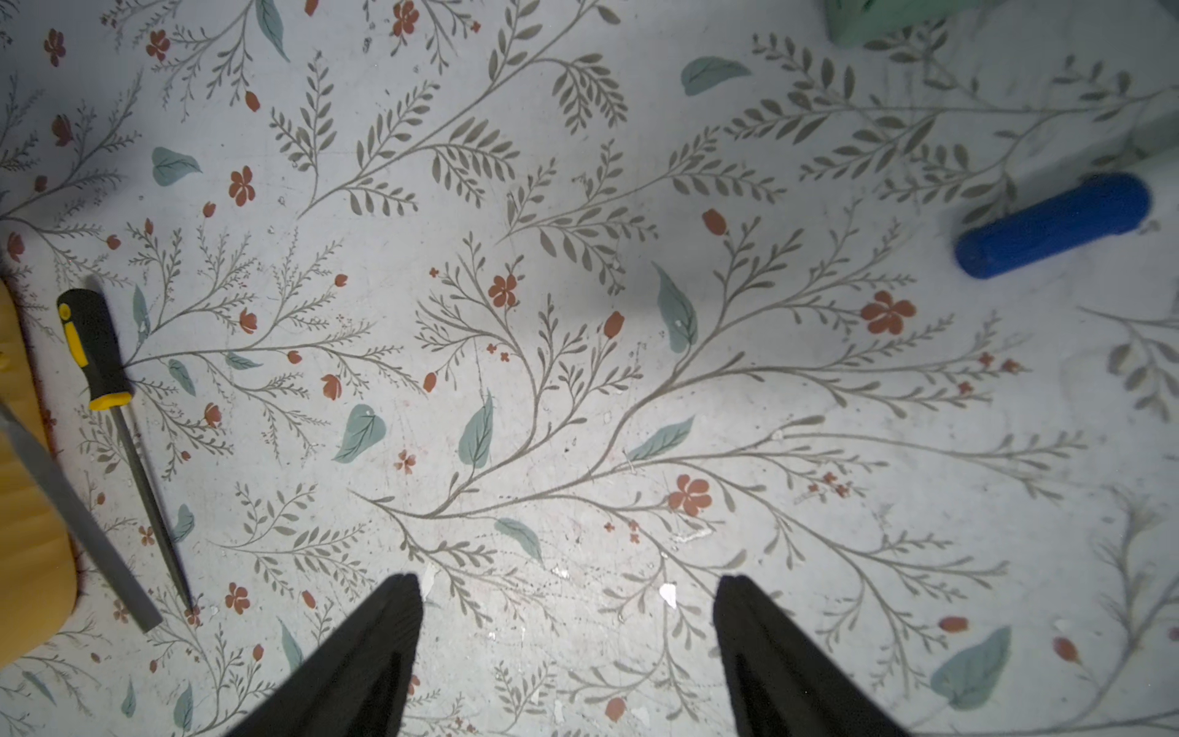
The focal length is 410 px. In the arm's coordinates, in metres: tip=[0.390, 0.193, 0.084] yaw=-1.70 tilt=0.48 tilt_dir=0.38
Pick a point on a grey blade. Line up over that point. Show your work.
Grey blade: at (83, 518)
Where the gripper would land: (620, 483)
Error right in the image ≈ -0.322 m
Error up in the image ≈ -0.047 m
Image right, in the arm's axes = (cos(yaw), sin(yaw)) = (cos(-1.70), sin(-1.70)) = (-0.129, -0.992)
Image up, in the arm's axes = (-sin(yaw), cos(yaw)) = (0.992, -0.129)
Move = error right × image right + error up × image up = -0.322 × (-0.129, -0.992) + (-0.047) × (0.992, -0.129) = (-0.005, 0.325) m
Goal = tip + move = (0.390, 0.193) + (-0.005, 0.325) = (0.385, 0.518) m
Distance to move = √((-0.005)² + 0.325²) = 0.325 m
Lined up to begin with (within 0.02 m)? 0.325 ≥ 0.02, so no
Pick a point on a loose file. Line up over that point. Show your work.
Loose file: at (121, 435)
Where the gripper would land: (620, 483)
Error right in the image ≈ -0.278 m
Error up in the image ≈ 0.003 m
Image right, in the arm's axes = (cos(yaw), sin(yaw)) = (cos(-1.70), sin(-1.70)) = (-0.129, -0.992)
Image up, in the arm's axes = (-sin(yaw), cos(yaw)) = (0.992, -0.129)
Move = error right × image right + error up × image up = -0.278 × (-0.129, -0.992) + 0.003 × (0.992, -0.129) = (0.039, 0.275) m
Goal = tip + move = (0.390, 0.193) + (0.039, 0.275) = (0.429, 0.468) m
Distance to move = √(0.039² + 0.275²) = 0.278 m
Lined up to begin with (within 0.02 m)? 0.278 ≥ 0.02, so no
